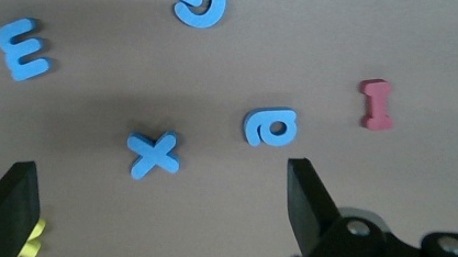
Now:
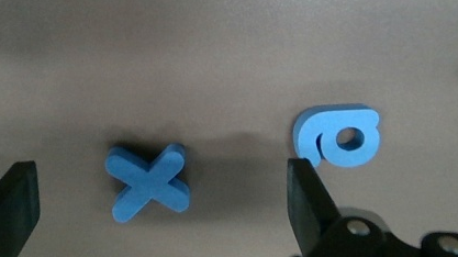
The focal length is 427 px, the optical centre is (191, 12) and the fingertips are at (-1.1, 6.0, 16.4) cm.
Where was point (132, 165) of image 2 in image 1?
[143, 143]
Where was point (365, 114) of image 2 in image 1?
[287, 113]
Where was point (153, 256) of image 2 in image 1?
[156, 201]
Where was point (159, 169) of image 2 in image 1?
[160, 146]
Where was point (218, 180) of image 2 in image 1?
[197, 153]
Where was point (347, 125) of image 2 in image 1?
[277, 120]
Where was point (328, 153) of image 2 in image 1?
[265, 137]
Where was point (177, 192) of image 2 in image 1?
[171, 160]
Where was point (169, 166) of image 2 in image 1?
[166, 144]
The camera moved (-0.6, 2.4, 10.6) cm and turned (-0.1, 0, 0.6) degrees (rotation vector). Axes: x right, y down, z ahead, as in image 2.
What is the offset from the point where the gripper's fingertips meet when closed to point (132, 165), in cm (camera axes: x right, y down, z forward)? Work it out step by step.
In image 1: (143, 143)
Lens distortion: small
With the camera's turn undone = (143, 143) rotated by (0.1, 0, -0.6) degrees = (144, 143)
Parallax in y = 143 - 165 = -22 px
Pixels from centre = 143 - 12 = 131 px
Depth = (focal length × move down - pixels from centre × move ahead) / parallax = (427 × 2.4 - 131 × 10.6) / (-22) = (1024.8 - 1388.6) / (-22) = -363.8 / (-22) = 16.5 cm
Right of the camera = (x - centre x) × depth / focal length = (132 - 191) × 16.5 / 427 = -2.3 cm
Down from the camera = (y - centre y) × depth / focal length = (165 - 12) × 16.5 / 427 = 5.9 cm
From the fingertips = (right, down, depth) - fingertips = (-2.3, 5.9, 16.5) - (-1.1, 6.0, 16.4) = (-1.2, -0.1, 0.1) cm
Is that point where the fingertips would close? yes
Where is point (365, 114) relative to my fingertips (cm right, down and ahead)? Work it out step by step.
In image 1: (287, 113)
Lens distortion: small
With the camera's turn undone = (287, 113) rotated by (0.1, 0, -0.6) degrees = (288, 111)
Parallax in x = 288 - 365 = -77 px
Pixels from centre = 288 - 191 = 97 px
Depth = (focal length × move right - pixels from centre × move ahead) / parallax = (427 × (-0.6) - 97 × 10.6) / (-77) = (-256.2 - 1028.2) / (-77) = -1284.4 / (-77) = 16.7 cm
Right of the camera = (x - centre x) × depth / focal length = (365 - 191) × 16.7 / 427 = 6.8 cm
Down from the camera = (y - centre y) × depth / focal length = (114 - 12) × 16.7 / 427 = 4.0 cm
From the fingertips = (right, down, depth) - fingertips = (6.8, 4.0, 16.7) - (-1.1, 6.0, 16.4) = (7.9, -2.0, 0.3) cm
Is that point where the fingertips would close? no
